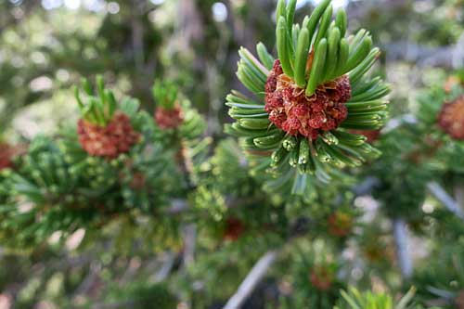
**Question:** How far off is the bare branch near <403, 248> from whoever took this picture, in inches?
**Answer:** Approximately 16.1 in

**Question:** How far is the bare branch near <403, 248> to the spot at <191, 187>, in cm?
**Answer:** Approximately 18.2 cm

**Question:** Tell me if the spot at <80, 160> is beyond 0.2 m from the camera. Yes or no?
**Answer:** Yes

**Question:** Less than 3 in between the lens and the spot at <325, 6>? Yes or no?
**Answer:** No

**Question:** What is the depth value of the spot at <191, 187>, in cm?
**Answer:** Approximately 37.0 cm

